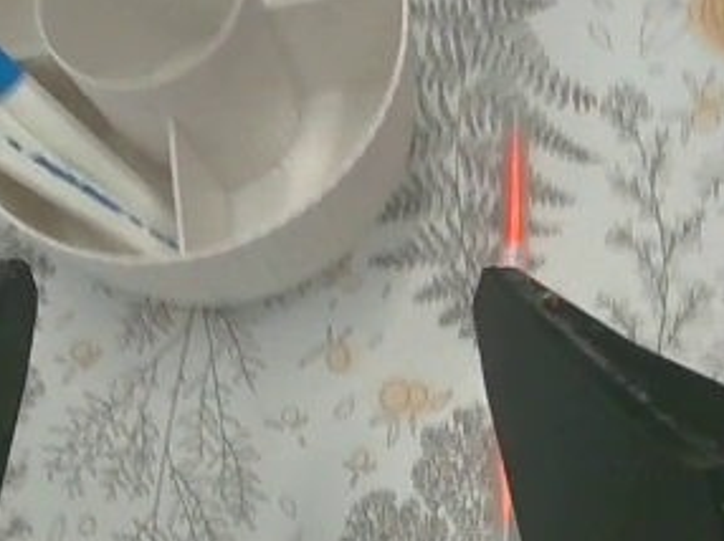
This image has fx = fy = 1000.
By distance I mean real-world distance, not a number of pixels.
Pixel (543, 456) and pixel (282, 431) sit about 24.1 cm from each other.
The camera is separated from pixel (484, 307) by 15.4 cm.
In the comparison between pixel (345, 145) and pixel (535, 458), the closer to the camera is pixel (535, 458).
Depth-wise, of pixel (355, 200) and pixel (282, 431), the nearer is pixel (355, 200).
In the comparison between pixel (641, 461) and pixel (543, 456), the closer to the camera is pixel (641, 461).
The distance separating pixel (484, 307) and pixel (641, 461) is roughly 6.4 cm.
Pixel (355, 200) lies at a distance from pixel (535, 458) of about 17.7 cm.
